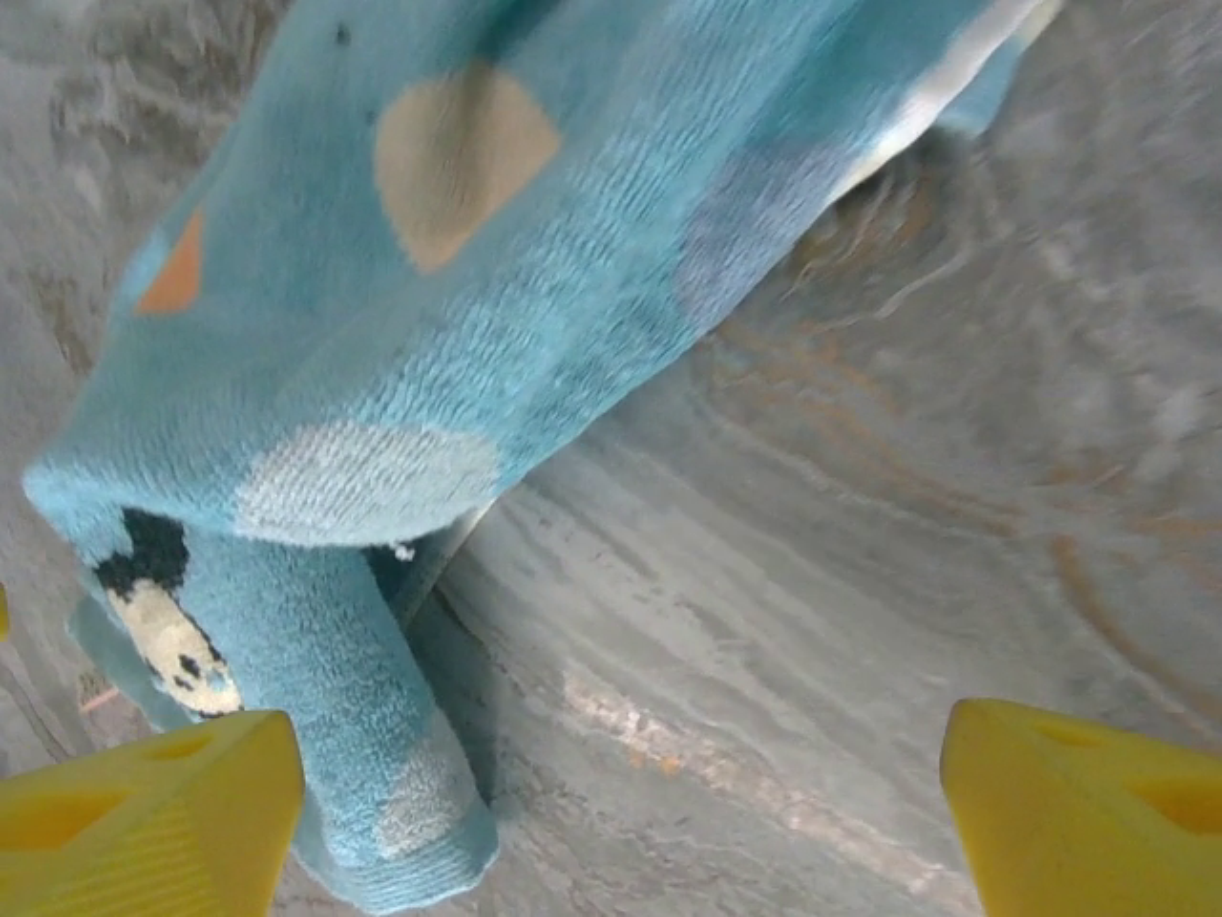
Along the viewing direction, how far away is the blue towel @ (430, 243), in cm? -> 14.1 centimetres
